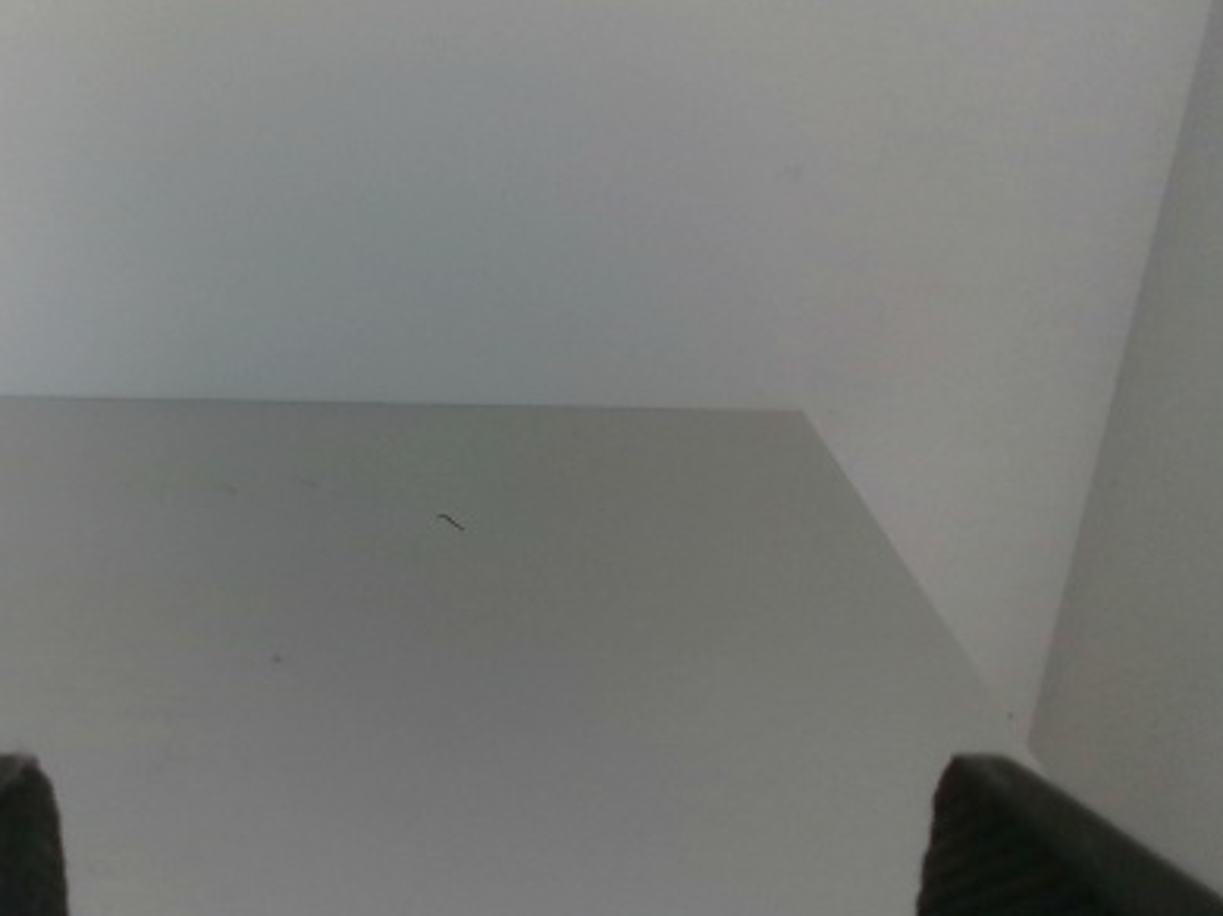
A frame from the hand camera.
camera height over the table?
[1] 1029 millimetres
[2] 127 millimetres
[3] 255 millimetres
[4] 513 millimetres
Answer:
[3] 255 millimetres
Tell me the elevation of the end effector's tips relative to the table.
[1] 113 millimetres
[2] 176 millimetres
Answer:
[2] 176 millimetres
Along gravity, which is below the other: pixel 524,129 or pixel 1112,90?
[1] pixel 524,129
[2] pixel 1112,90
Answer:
[1] pixel 524,129
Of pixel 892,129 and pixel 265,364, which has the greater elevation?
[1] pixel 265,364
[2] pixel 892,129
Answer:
[2] pixel 892,129
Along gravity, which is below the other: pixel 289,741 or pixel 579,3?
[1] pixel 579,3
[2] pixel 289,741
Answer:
[2] pixel 289,741
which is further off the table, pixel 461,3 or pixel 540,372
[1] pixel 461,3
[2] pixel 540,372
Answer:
[1] pixel 461,3
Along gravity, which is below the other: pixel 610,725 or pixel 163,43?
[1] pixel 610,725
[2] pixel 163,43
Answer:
[1] pixel 610,725
